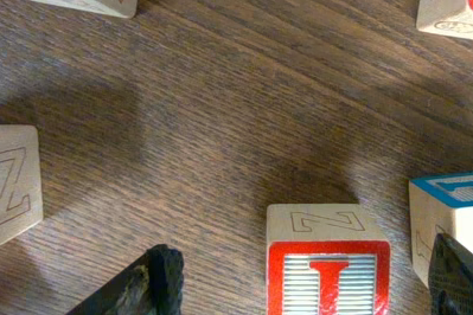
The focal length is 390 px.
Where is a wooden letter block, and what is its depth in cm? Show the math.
Location: (327, 281)
Endpoints: (267, 272), (389, 272)
Size in the image = 389 - 267 = 122 px
True size ≈ 3.1 cm
Depth = focal length × true size / size in the image = 390 × 3.1 / 122 = 9.9 cm
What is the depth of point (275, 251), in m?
0.096
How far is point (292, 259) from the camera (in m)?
0.097
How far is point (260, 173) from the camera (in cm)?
12.4
